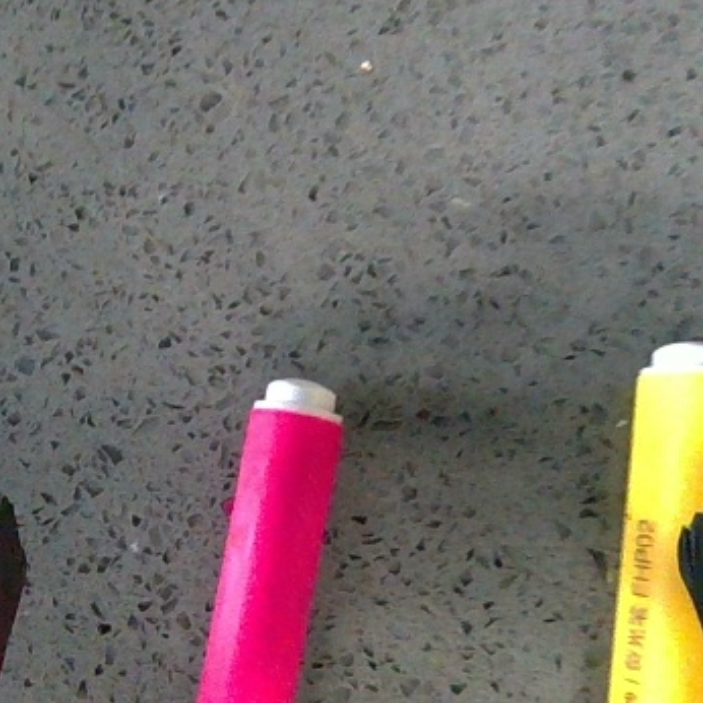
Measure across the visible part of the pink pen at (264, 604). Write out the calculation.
True span ≈ 1.4 cm
Opposite edges: (216, 596), (310, 613)
Span in the image = √((310 - 216)² + (613 - 596)²) = 96 px
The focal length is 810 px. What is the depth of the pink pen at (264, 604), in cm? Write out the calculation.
Distance from the camera = focal length × true span / span in the image = 810 × 1.4 / 96 = 11.8 cm
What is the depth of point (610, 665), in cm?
12.1
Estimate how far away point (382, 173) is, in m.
0.142
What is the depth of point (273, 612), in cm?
11.9
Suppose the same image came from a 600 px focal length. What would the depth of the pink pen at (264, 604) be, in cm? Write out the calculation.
Distance from the camera = focal length × true span / span in the image = 600 × 1.4 / 96 = 8.8 cm
